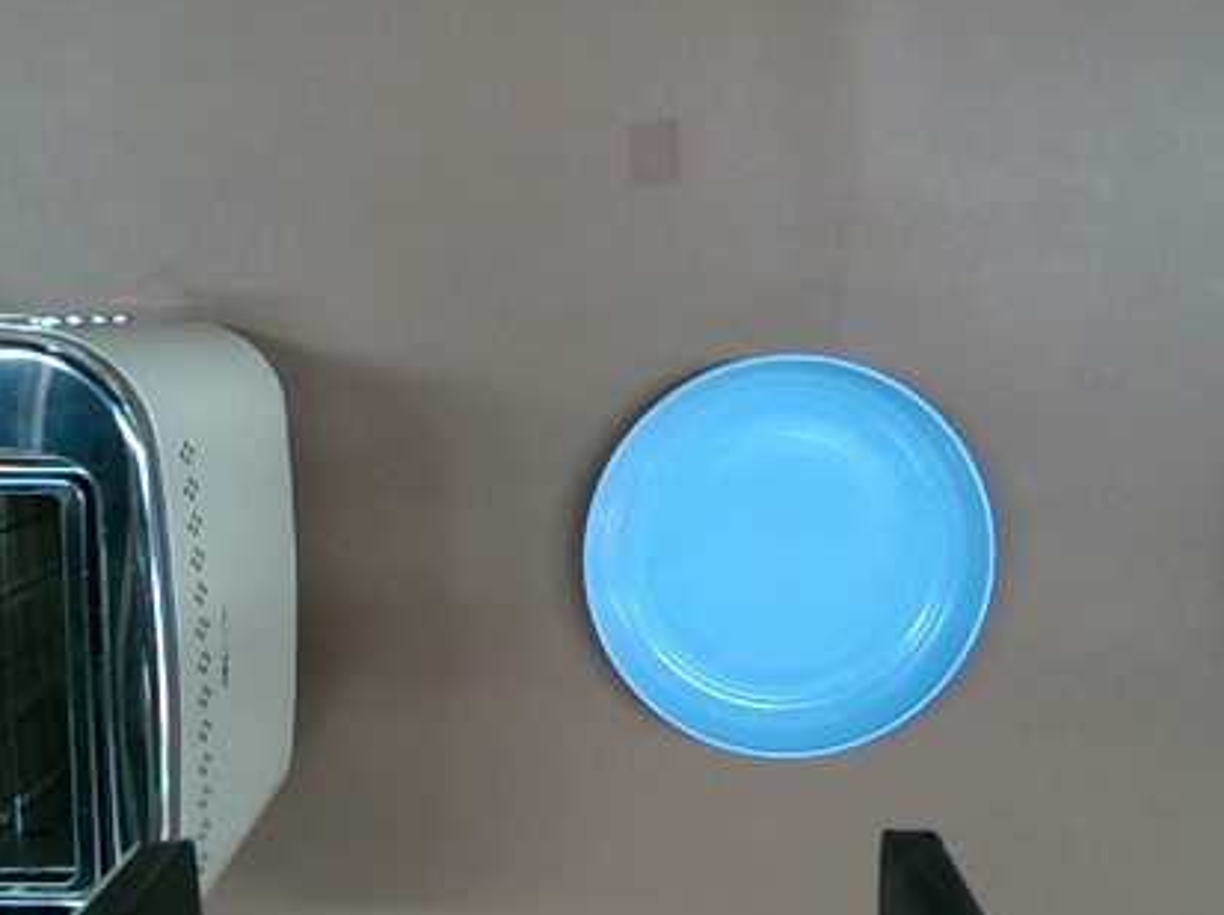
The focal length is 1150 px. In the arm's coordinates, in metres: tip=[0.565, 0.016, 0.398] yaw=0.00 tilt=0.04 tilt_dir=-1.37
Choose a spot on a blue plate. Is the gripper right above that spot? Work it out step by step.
Blue plate: pixel (786, 555)
Where the gripper would land: (594, 452)
Gap right in the image ≈ 0.094 m
Gap up in the image ≈ -0.052 m
Image right, in the arm's axes = (cos(yaw), sin(yaw)) = (cos(0.00), sin(0.00)) = (1.000, 0.000)
Image up, in the arm's axes = (-sin(yaw), cos(yaw)) = (0.000, 1.000)
Move = gap right * image right + gap up * image up = 0.094 * (1.000, 0.000) + (-0.052) * (0.000, 1.000) = (0.094, -0.052) m
New position = tip + move = (0.565, 0.016) + (0.094, -0.052) = (0.659, -0.036) m
Length of the move = sqrt(0.094^2 + (-0.052)^2) = 0.107 m
Lined up (within 0.02 m)? 0.107 >= 0.02, so no
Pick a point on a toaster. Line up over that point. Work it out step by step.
Toaster: pixel (211, 593)
Where the gripper would land: (594, 452)
Gap right in the image ≈ -0.143 m
Gap up in the image ≈ -0.032 m
Image right, in the arm's axes = (cos(yaw), sin(yaw)) = (cos(0.00), sin(0.00)) = (1.000, 0.000)
Image up, in the arm's axes = (-sin(yaw), cos(yaw)) = (0.000, 1.000)
Move = gap right * image right + gap up * image up = -0.143 * (1.000, 0.000) + (-0.032) * (0.000, 1.000) = (-0.143, -0.032) m
New position = tip + move = (0.565, 0.016) + (-0.143, -0.032) = (0.422, -0.016) m
Length of the move = sqrt((-0.143)^2 + (-0.032)^2) = 0.147 m
Lined up already (within 0.02 m)? 0.147 >= 0.02, so no
